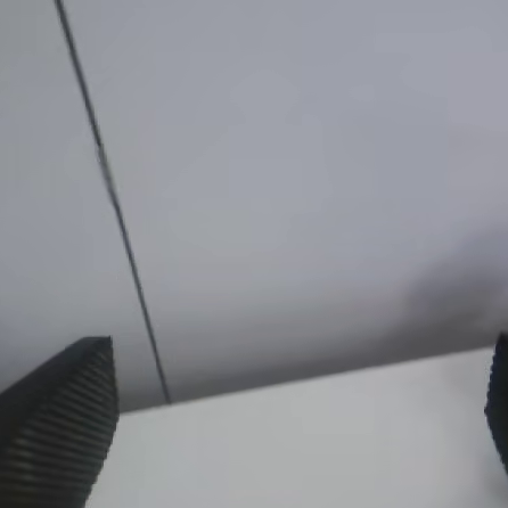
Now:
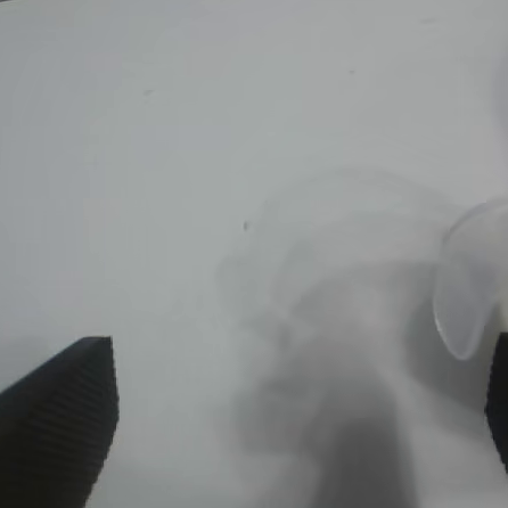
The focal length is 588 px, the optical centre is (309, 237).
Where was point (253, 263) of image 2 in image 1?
out of view
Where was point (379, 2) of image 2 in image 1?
[293, 471]
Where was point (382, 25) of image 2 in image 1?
[293, 505]
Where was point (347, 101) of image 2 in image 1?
out of view
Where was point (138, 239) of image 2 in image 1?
out of view
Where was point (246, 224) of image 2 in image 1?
out of view
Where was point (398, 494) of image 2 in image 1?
out of view
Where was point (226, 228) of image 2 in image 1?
out of view
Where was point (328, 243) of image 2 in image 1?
out of view
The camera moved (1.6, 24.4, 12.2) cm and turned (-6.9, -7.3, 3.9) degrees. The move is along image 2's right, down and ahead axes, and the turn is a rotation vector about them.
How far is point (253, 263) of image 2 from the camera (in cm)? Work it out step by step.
Match in image 1: out of view, so can't triangulate
Depth: about 20.7 cm
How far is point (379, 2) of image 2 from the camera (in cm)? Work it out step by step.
Match in image 1: (293, 471)
Lens distortion: small
Corrected for the turn = (293, 471) rotated by (6.9, 7.3, -3.9) degrees = (380, 392)
Parallax in y = 392 - 2 = 390 px
Pixels from centre = 392 - 237 = 155 px
Depth = (focal length * move down - pixels from centre * move ahead) / parallax = (588 * 24.4 - 155 * 12.2) / 390 = (14347.2 - 1891) / 390 = 12456.2 / 390 = 31.9 cm
